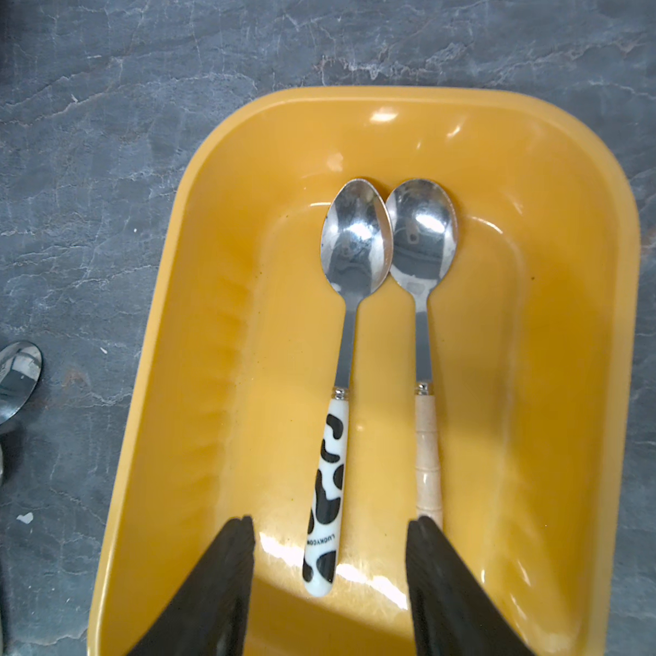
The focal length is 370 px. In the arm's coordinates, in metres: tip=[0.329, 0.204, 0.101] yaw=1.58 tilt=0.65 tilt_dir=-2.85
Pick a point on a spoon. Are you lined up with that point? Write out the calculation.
Spoon: at (356, 233)
Spot straight below the gripper: (368, 467)
Offset right in the picture ≈ -0.002 m
Offset up in the picture ≈ 0.104 m
Picture right, in the arm's axes = (cos(yaw), sin(yaw)) = (cos(1.58), sin(1.58)) = (-0.009, 1.000)
Picture up, in the arm's axes = (-sin(yaw), cos(yaw)) = (-1.000, -0.009)
Move = offset right × picture right + offset up × picture up = -0.002 × (-0.009, 1.000) + 0.104 × (-1.000, -0.009) = (-0.104, -0.003) m
Goal = tip + move = (0.329, 0.204) + (-0.104, -0.003) = (0.225, 0.201) m
Length of the move = √((-0.104)² + (-0.003)²) = 0.104 m
Lined up (within 0.02 m)? 0.104 ≥ 0.02, so no
